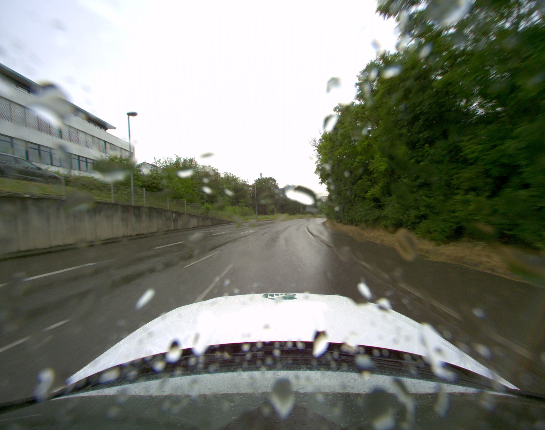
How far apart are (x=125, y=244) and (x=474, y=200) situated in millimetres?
16538

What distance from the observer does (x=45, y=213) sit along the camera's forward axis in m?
9.09

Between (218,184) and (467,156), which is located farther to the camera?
(218,184)

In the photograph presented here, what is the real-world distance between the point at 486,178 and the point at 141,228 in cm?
1757

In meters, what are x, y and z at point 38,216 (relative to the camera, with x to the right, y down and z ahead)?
(-9.73, 0.07, 8.88)

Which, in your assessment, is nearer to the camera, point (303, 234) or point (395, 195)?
point (395, 195)

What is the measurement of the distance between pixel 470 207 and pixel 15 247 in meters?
15.2

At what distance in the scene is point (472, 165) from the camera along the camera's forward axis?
6192 millimetres

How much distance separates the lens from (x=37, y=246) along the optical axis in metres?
8.83

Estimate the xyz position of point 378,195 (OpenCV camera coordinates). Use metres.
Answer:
(6.01, -1.11, 11.73)

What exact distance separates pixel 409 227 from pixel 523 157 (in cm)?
437

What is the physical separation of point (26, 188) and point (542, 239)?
17.8m

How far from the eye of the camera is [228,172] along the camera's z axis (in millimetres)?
54901

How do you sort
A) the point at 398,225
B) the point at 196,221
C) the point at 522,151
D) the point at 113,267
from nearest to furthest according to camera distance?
the point at 522,151
the point at 398,225
the point at 113,267
the point at 196,221

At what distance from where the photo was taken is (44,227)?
9079 mm

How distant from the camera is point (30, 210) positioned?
8.62 metres

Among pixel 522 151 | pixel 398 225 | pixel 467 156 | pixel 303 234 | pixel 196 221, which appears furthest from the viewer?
pixel 196 221

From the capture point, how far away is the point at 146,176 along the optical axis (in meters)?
19.9

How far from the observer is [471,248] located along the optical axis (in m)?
5.68

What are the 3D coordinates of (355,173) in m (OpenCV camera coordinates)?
(5.86, -2.89, 14.69)

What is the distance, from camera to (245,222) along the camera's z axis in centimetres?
3310

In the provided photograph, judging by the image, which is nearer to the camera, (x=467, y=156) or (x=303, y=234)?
(x=467, y=156)

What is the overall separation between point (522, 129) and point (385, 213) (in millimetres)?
6026
